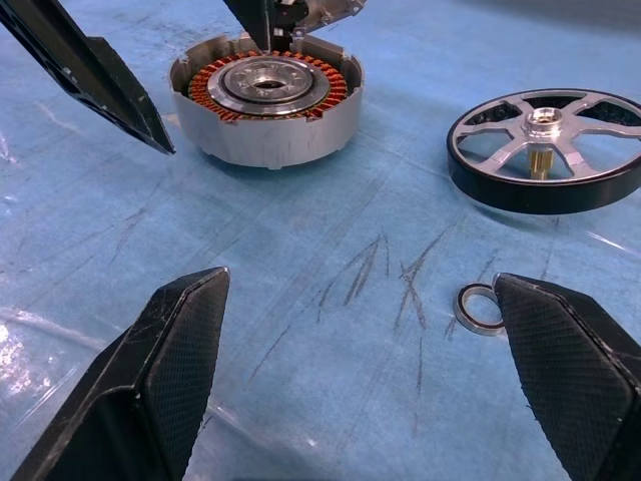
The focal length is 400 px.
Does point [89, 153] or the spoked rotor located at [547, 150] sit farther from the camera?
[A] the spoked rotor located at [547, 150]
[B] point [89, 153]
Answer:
B
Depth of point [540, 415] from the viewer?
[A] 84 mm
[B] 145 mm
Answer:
A
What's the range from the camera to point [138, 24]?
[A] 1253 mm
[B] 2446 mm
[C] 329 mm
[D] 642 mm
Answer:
C
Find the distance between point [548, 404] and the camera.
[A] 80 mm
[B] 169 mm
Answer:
A
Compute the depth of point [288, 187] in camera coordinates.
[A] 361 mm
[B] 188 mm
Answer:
B
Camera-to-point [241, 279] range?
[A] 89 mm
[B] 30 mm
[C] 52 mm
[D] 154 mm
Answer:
D
